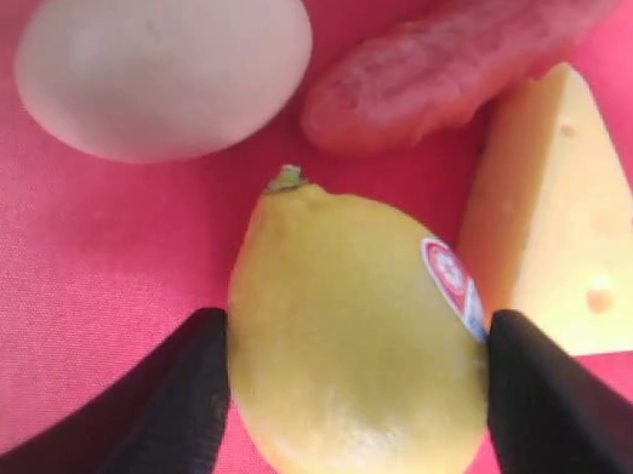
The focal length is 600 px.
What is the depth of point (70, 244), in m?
0.14
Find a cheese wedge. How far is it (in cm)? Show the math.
Position in the image: (569, 226)
Opposite edges: (501, 105), (595, 353)
Span in the image = √((595 - 501)² + (353 - 105)²) = 265 px
Physical span ≈ 6.3 cm
Distance = focal length · physical span / span in the image = 600 · 6.3 / 265 = 14.3 cm
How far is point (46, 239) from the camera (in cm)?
13.4
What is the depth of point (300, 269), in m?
0.10
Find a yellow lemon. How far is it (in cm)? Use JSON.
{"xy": [357, 346], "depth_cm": 10.0}
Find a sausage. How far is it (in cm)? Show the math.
Position in the image: (466, 43)
Opposite edges: (442, 4), (492, 97)
Span in the image = √((492 - 442)² + (97 - 4)²) = 106 px
Physical span ≈ 2.5 cm
Distance = focal length · physical span / span in the image = 600 · 2.5 / 106 = 14.2 cm
